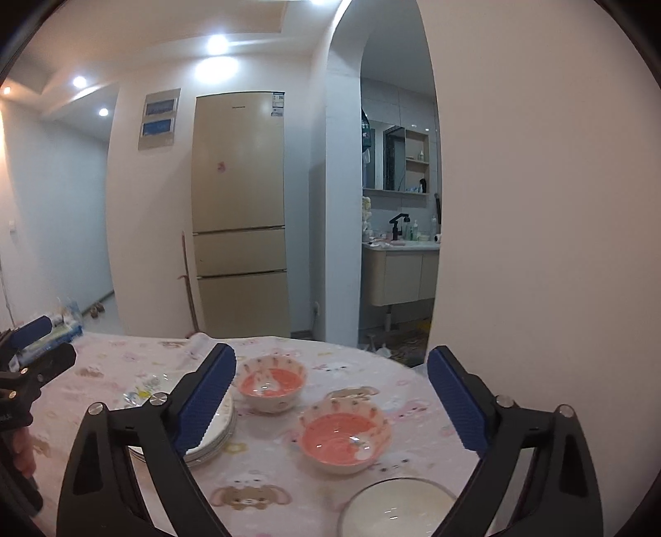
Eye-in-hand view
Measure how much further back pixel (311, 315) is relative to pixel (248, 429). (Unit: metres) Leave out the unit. 1.72
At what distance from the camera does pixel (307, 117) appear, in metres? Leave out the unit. 1.70
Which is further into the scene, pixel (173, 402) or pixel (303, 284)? pixel (303, 284)
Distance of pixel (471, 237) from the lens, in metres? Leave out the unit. 0.48
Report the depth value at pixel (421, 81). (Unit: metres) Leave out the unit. 1.68
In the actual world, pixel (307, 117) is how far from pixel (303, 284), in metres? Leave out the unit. 1.35
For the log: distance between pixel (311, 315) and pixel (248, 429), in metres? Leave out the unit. 1.72
